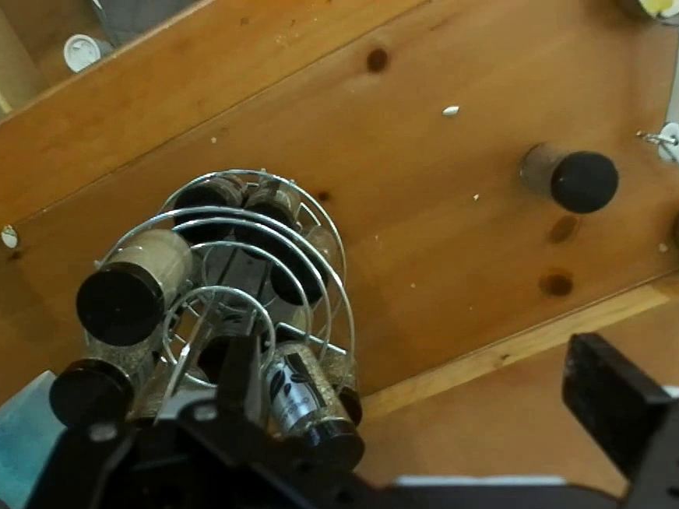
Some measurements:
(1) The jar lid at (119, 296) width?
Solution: 4.4 centimeters
